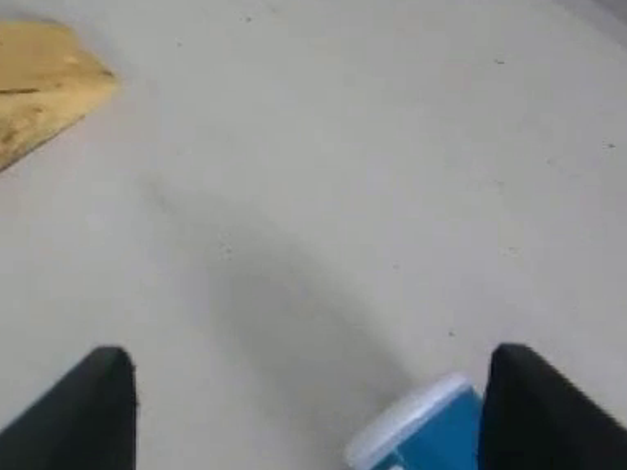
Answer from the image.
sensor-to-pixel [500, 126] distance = 26.0 centimeters
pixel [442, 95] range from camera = 26.4 centimeters
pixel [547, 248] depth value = 24.5 centimeters
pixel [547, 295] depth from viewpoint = 23.9 centimeters
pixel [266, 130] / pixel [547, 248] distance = 9.5 centimeters
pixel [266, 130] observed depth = 26.0 centimeters
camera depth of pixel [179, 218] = 24.9 centimeters
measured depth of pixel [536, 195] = 25.1 centimeters
